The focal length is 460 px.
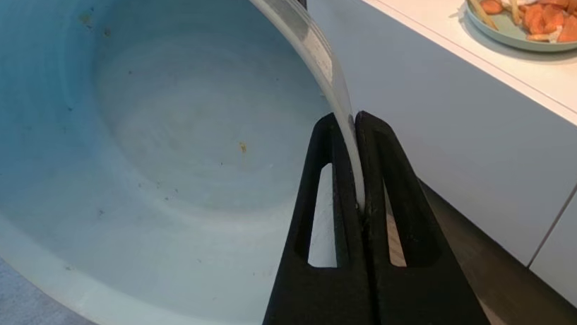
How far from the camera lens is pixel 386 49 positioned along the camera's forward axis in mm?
744

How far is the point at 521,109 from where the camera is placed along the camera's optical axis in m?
0.57

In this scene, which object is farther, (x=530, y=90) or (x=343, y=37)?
(x=343, y=37)

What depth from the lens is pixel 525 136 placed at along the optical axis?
0.59 metres

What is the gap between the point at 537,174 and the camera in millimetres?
604

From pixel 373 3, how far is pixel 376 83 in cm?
15.2

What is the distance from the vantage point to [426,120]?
2.458 ft

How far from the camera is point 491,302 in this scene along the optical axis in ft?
2.66

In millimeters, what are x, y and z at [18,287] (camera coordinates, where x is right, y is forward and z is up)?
(-517, 909, -238)

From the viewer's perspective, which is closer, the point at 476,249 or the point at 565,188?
the point at 565,188

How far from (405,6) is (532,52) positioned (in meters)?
0.21

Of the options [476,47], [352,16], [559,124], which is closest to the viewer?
[559,124]

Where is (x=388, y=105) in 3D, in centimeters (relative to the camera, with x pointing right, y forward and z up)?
(18.3, 82.0, 10.5)

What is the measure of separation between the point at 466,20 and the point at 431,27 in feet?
0.19

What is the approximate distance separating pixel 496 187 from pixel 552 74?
19.3 cm

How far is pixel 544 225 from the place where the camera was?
25.24 inches

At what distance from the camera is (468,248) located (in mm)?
873

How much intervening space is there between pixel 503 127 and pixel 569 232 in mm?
172

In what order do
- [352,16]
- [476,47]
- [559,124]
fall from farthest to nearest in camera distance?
[352,16] > [476,47] > [559,124]

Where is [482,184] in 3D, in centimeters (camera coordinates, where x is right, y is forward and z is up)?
(31.0, 71.4, -3.4)

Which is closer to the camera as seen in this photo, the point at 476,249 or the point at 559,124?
the point at 559,124

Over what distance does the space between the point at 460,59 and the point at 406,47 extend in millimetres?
104

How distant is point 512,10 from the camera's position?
649 millimetres
